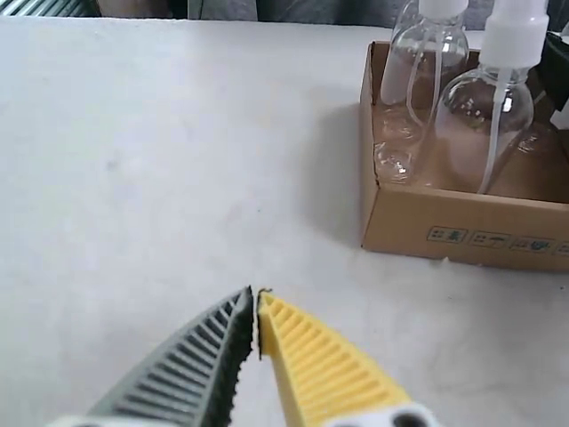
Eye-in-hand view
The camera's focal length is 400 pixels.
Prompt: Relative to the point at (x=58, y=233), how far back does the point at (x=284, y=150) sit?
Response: 4.9 centimeters

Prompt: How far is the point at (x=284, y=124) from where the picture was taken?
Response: 31.8 centimeters

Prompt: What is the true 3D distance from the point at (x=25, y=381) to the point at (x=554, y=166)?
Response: 34.9 centimeters

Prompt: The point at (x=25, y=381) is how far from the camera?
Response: 19.2 centimeters

